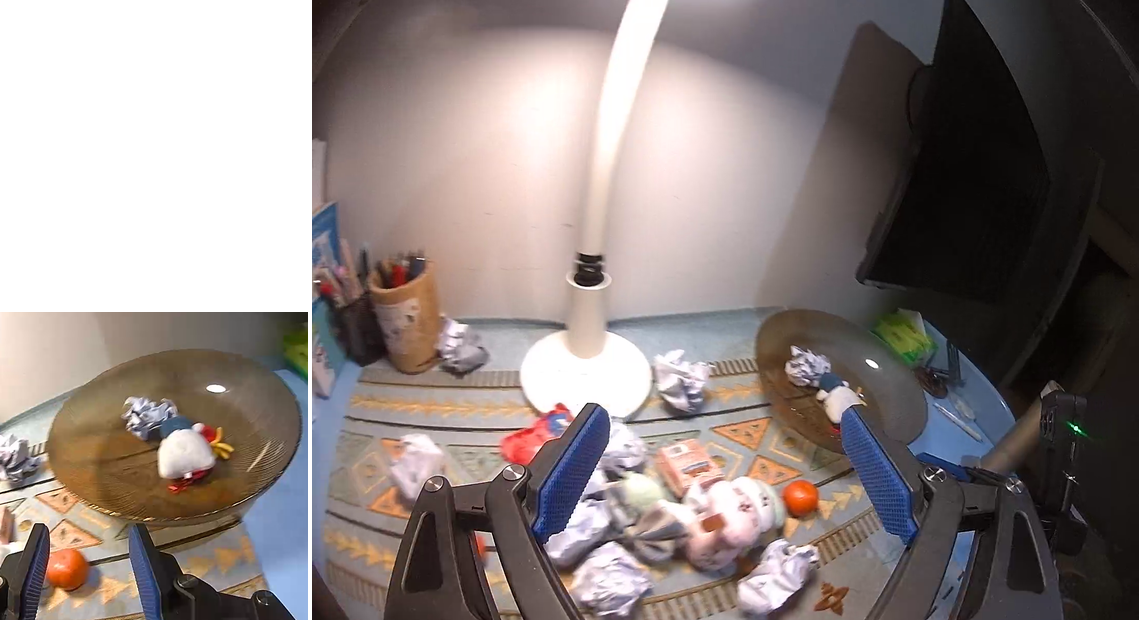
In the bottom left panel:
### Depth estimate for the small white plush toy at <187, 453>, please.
About 26.9cm

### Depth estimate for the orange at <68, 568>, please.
About 20.5cm

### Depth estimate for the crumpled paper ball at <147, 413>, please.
About 31.5cm

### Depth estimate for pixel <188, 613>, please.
About 6.8cm

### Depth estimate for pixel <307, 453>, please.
About 28.9cm

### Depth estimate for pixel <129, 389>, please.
About 36.2cm

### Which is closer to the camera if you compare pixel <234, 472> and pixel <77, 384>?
Pixel <234, 472>

